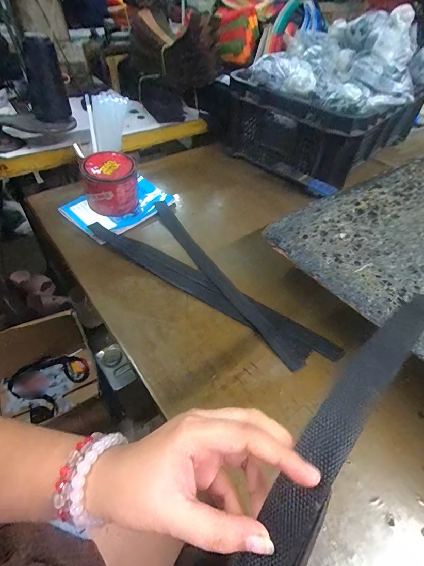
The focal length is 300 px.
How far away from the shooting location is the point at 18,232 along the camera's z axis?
1707 millimetres

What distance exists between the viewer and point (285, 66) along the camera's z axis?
67.7 cm

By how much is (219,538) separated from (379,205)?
21.57 inches

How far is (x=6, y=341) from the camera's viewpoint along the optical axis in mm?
1034

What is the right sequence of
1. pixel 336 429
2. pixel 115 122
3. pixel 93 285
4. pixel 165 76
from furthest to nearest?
pixel 165 76 > pixel 115 122 > pixel 93 285 > pixel 336 429

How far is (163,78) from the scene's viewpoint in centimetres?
85.2

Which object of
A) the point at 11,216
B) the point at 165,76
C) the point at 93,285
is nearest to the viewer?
the point at 93,285

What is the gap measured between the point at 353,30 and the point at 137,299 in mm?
851

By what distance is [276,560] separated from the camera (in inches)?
6.40

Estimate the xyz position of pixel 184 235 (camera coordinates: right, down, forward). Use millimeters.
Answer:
(-55, -98, 613)

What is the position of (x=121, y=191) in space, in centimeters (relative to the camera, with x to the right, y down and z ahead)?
(-18.1, -18.4, 60.3)

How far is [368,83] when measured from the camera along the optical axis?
2.345ft

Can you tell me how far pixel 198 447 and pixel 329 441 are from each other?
77 mm

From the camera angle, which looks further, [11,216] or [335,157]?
[11,216]

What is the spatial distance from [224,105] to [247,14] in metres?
0.26

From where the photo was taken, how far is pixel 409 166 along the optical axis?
65.3cm

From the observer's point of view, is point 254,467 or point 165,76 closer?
point 254,467

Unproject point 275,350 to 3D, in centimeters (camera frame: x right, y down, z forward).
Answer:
(9.6, 10.2, 45.3)

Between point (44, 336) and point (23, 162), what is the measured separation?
0.64 metres

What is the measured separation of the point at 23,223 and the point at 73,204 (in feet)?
4.23

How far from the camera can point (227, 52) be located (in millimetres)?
822

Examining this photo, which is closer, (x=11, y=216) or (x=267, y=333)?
(x=267, y=333)

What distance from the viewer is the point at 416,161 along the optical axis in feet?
2.20
